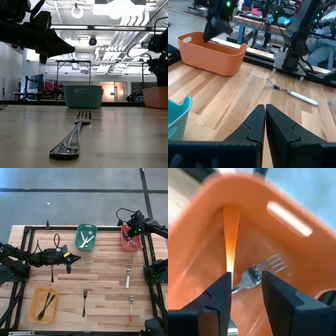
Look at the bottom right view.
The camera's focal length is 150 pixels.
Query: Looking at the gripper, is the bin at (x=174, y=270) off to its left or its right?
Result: left
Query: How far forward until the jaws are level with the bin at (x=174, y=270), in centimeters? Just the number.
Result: 4.8
